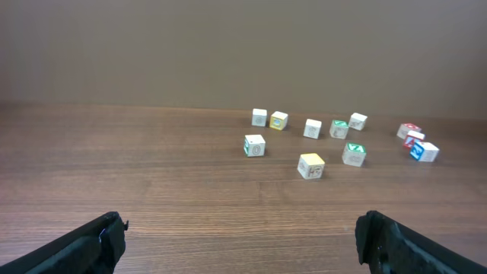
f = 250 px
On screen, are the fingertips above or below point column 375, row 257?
above

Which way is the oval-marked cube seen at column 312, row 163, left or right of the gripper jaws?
right

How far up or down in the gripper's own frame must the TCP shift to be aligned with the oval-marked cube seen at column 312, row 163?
5.5 inches down

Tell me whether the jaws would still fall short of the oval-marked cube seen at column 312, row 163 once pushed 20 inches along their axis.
no

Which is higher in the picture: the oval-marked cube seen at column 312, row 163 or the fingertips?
the oval-marked cube seen at column 312, row 163

